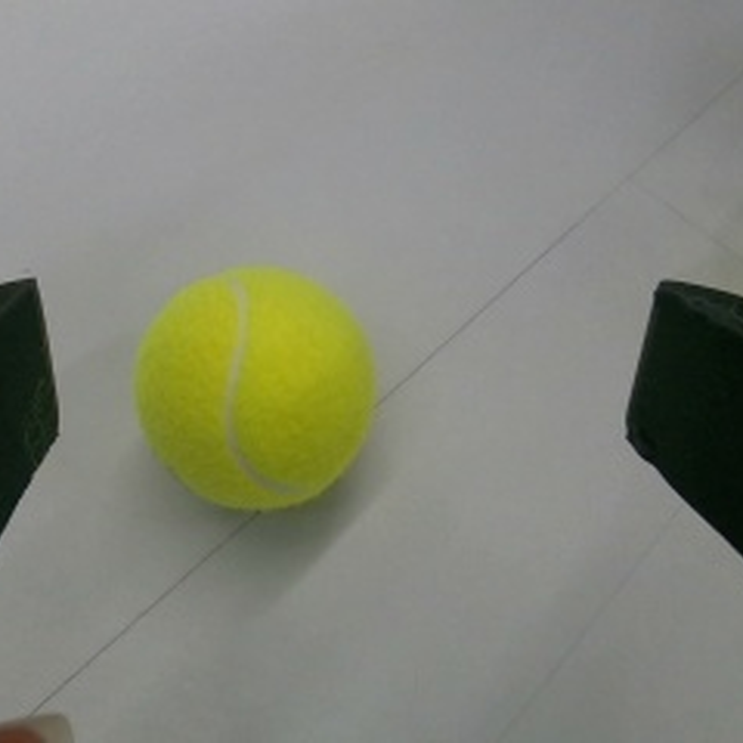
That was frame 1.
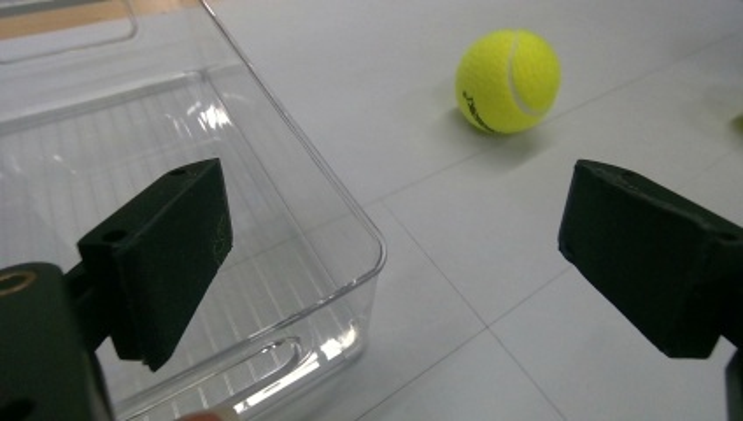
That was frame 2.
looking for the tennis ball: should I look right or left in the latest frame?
right
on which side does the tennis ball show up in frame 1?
left
